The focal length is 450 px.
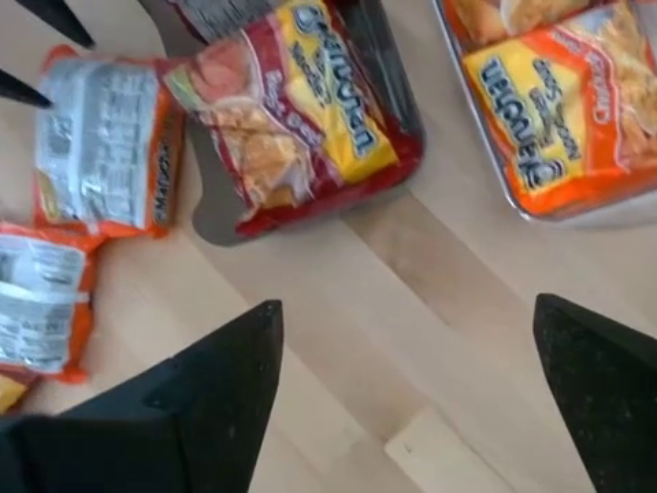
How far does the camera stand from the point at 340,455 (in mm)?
322

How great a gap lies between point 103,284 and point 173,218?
0.08 meters

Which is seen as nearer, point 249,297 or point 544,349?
point 544,349

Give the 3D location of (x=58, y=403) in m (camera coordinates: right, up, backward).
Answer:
(-0.217, -0.126, -0.379)

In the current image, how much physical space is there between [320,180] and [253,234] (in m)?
0.05

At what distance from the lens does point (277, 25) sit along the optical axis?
0.26 m

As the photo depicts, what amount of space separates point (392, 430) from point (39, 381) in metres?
0.29

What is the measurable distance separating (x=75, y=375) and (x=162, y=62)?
0.25 metres

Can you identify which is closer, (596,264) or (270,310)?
(270,310)

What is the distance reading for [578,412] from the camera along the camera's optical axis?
0.08 metres

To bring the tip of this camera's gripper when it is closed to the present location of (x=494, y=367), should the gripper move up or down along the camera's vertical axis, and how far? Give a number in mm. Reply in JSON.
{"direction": "down", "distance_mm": 65}

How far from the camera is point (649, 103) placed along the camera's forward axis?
0.23 m

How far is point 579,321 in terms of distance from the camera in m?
0.09

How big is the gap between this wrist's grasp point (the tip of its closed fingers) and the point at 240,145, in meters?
0.19

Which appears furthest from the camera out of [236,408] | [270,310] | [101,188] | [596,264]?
[101,188]

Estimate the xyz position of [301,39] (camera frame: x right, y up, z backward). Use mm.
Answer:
(-15, 118, -254)

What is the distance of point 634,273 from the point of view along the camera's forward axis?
27.7 cm

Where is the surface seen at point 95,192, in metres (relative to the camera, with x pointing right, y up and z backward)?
(-0.166, 0.039, -0.335)

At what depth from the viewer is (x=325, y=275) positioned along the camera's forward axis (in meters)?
0.33

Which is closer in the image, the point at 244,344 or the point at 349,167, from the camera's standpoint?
the point at 244,344

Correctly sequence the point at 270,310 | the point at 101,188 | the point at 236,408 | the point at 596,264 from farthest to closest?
the point at 101,188
the point at 596,264
the point at 270,310
the point at 236,408

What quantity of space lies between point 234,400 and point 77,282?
0.32m

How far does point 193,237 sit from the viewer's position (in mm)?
353

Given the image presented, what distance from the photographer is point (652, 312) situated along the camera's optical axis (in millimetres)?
273

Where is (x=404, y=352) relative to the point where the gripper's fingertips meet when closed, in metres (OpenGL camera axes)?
(0.034, -0.057, -0.204)

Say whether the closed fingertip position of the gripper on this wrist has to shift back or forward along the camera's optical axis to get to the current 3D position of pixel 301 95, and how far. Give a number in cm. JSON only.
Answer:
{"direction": "forward", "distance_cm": 14.4}

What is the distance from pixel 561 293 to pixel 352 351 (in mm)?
150
